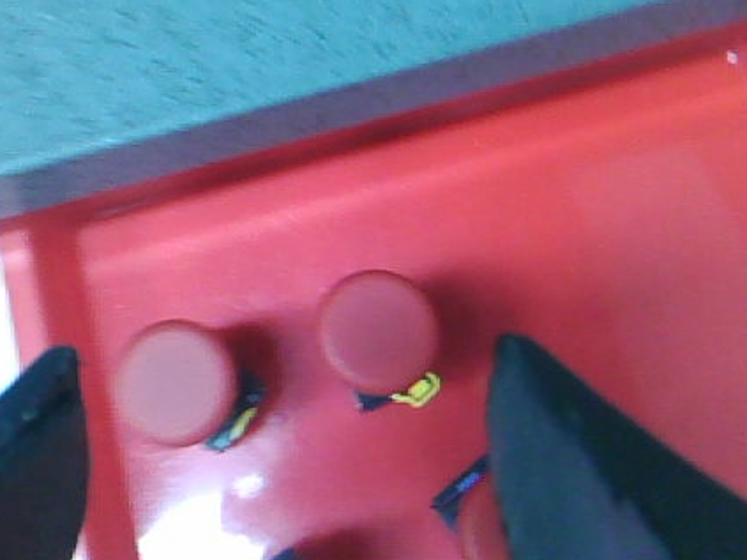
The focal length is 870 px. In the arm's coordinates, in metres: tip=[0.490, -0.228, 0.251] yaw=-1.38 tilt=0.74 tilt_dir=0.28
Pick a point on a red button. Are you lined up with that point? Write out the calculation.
Red button: at (380, 332)
Spot straight below the gripper: (356, 479)
Offset right in the image ~ 0.012 m
Offset up in the image ~ 0.039 m
Image right, in the arm's axes = (cos(yaw), sin(yaw)) = (cos(-1.38), sin(-1.38)) = (0.190, -0.982)
Image up, in the arm's axes = (-sin(yaw), cos(yaw)) = (0.982, 0.190)
Move = offset right * image right + offset up * image up = 0.012 * (0.190, -0.982) + 0.039 * (0.982, 0.190) = (0.041, -0.004) m
Target = tip + move = (0.490, -0.228) + (0.041, -0.004) = (0.531, -0.232) m
Length of the move = sqrt(0.041**2 + (-0.004)**2) = 0.041 m
Lined up (within 0.02 m)? 0.041 >= 0.02, so no
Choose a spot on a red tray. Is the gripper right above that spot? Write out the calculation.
Red tray: at (634, 209)
Spot straight below the gripper: (356, 479)
Offset right in the image ~ 0.115 m
Offset up in the image ~ 0.099 m
Image right, in the arm's axes = (cos(yaw), sin(yaw)) = (cos(-1.38), sin(-1.38)) = (0.190, -0.982)
Image up, in the arm's axes = (-sin(yaw), cos(yaw)) = (0.982, 0.190)
Move = offset right * image right + offset up * image up = 0.115 * (0.190, -0.982) + 0.099 * (0.982, 0.190) = (0.119, -0.094) m
Target = tip + move = (0.490, -0.228) + (0.119, -0.094) = (0.609, -0.322) m
Length of the move = sqrt(0.119**2 + (-0.094)**2) = 0.152 m
Lined up (within 0.02 m)? 0.152 >= 0.02, so no
